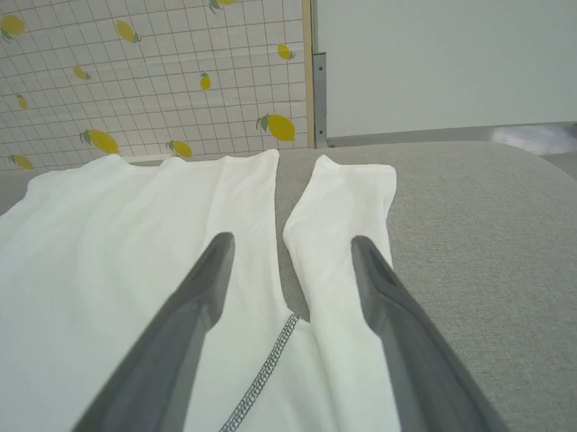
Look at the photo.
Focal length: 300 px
- white partition pixel: (467, 60)
- depth reading for the spot at (142, 206) (centimeters): 34.9
- the spot at (62, 277) or the spot at (42, 180) in front: spot at (62, 277)
